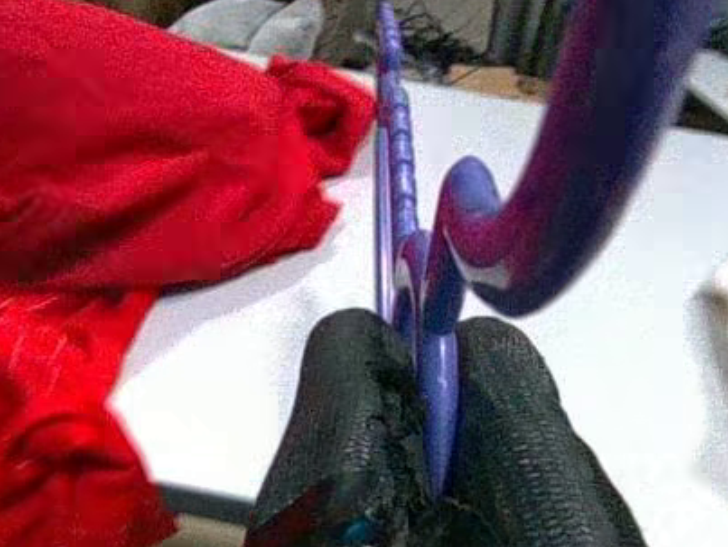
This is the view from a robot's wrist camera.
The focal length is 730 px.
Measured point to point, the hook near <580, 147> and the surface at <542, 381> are 3.2 cm apart.
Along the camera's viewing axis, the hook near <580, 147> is 5.2 cm out.
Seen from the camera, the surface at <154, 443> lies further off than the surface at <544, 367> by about 20.7 cm.
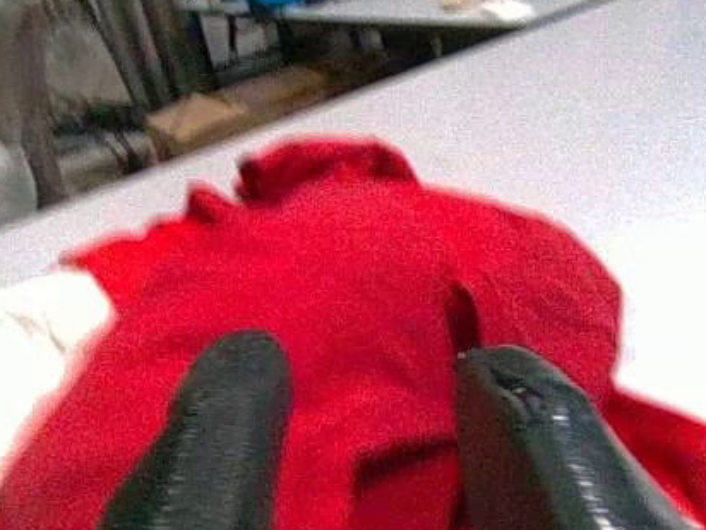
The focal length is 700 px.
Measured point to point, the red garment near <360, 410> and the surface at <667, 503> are 11.7 cm apart.
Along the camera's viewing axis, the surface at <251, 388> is 8.0 cm out.
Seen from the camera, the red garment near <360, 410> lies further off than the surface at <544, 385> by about 9.8 cm.
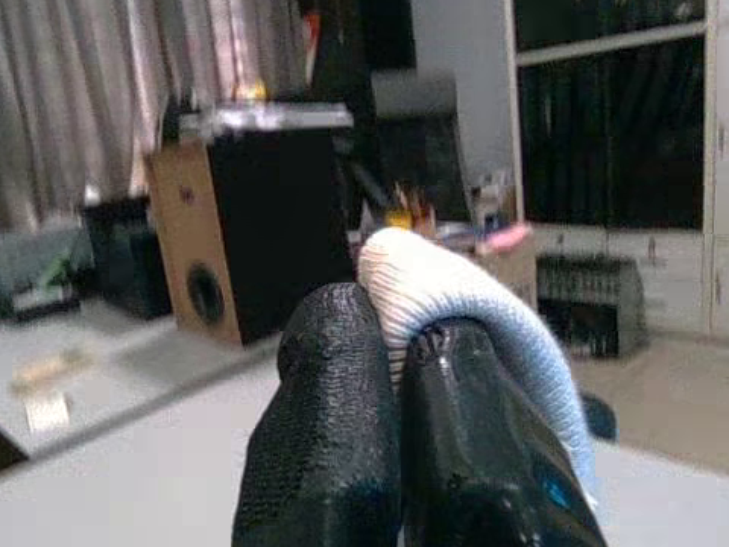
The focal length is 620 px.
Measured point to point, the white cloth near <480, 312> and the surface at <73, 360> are 103.5 cm apart.
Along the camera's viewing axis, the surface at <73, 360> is 98.5 cm out.
